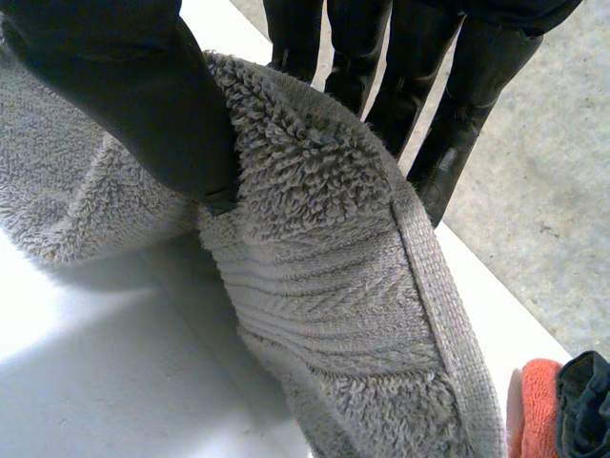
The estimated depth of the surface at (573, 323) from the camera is 0.581 m.
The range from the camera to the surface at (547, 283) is 0.587 m.
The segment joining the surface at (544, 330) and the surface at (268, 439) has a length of 0.586 m.
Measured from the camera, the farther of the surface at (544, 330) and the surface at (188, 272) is the surface at (544, 330).
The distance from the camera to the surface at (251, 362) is 0.190 m.
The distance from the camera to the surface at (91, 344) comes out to 0.151 m.
